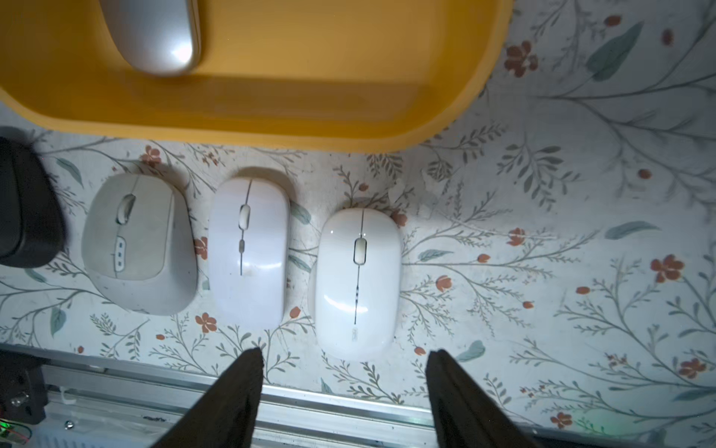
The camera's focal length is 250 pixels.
fingertips to the white mouse at (359, 246): 7.9 cm
